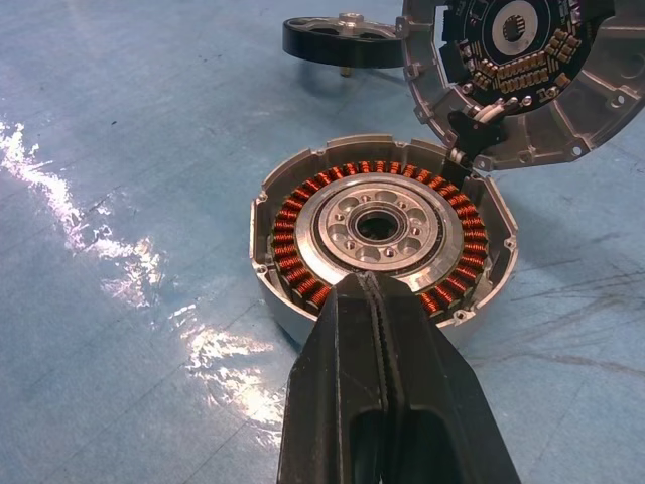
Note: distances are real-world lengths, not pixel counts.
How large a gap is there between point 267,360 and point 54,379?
0.08 metres

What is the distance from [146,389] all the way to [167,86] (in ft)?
0.70

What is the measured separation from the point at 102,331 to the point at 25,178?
121 millimetres

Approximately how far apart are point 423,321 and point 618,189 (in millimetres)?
176

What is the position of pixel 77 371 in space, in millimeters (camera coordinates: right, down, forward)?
(-89, 47, 147)

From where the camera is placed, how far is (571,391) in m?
0.13

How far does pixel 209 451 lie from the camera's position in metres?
0.13

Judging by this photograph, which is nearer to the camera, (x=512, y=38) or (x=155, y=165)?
(x=512, y=38)

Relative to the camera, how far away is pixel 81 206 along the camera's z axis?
0.20 metres

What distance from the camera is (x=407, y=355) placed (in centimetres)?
6.7

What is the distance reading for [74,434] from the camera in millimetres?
134

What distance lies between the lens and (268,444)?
5.07 inches

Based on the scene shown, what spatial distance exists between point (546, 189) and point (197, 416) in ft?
0.61

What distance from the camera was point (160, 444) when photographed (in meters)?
0.13

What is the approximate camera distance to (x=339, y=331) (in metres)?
0.07

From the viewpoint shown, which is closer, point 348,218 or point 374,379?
point 374,379

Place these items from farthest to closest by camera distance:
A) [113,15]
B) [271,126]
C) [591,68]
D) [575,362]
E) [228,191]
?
[113,15] > [271,126] > [228,191] > [575,362] > [591,68]

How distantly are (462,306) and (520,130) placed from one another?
6.4 cm

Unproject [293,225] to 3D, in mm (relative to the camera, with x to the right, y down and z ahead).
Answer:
(-9, -7, 154)

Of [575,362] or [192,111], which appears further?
[192,111]

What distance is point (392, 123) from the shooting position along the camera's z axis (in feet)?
0.76

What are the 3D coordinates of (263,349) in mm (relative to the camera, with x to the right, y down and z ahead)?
(-20, 39, 149)

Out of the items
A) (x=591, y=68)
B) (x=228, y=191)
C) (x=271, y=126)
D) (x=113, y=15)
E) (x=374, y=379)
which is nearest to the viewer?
(x=374, y=379)
